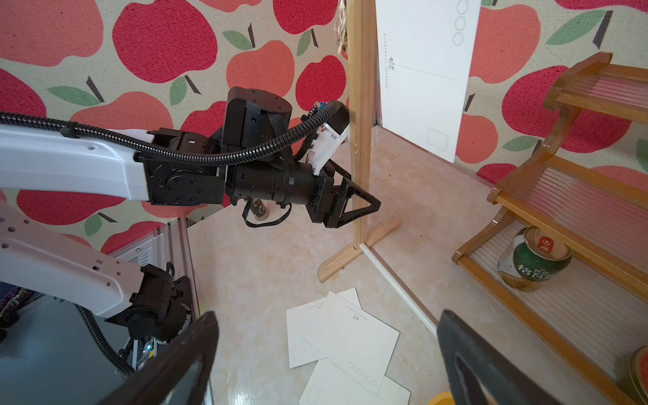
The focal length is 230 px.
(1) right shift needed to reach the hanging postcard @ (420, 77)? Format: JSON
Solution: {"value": true}
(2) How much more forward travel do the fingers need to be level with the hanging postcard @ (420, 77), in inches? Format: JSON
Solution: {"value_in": 6.2}
